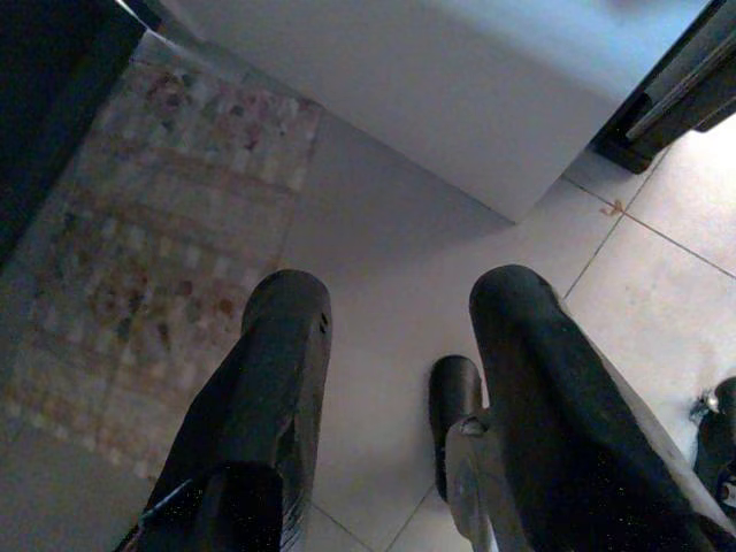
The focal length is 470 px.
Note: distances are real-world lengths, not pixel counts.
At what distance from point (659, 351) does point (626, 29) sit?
0.50 m

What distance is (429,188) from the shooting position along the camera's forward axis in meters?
0.64

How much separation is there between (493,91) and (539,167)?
10.5 cm

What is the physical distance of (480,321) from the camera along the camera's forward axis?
10.2 centimetres

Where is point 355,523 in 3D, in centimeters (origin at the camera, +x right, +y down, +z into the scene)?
(-2.0, 34.4, 63.5)

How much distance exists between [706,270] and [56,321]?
37.07 inches

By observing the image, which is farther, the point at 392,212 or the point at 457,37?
the point at 392,212

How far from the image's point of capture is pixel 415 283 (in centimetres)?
63.5

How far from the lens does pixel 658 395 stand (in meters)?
0.58

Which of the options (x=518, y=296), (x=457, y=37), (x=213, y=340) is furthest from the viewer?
(x=213, y=340)

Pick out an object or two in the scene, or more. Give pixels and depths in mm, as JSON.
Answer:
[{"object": "patterned rug", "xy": [138, 263], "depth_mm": 722}]

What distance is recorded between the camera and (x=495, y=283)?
0.10 meters

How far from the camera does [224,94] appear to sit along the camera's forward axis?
2.345 feet

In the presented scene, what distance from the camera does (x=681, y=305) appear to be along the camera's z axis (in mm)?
578

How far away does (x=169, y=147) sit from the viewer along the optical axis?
0.73 m

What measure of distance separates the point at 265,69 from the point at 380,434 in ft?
1.80

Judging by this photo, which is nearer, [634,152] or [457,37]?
[457,37]

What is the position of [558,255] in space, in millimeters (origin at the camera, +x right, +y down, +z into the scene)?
(245, -22, 606)
